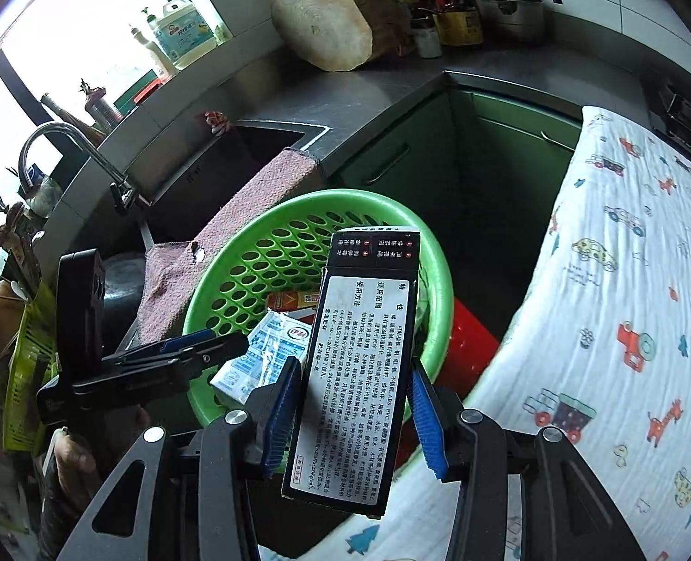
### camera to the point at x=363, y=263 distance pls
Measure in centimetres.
~12.5 centimetres

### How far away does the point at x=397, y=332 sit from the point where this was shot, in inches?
~4.4 inches

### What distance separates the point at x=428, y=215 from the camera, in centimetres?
~64.9 centimetres

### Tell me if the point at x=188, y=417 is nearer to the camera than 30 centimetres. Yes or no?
No

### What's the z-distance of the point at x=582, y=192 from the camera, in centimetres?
~20.4 centimetres

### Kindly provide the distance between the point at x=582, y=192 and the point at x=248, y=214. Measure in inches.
~16.1 inches

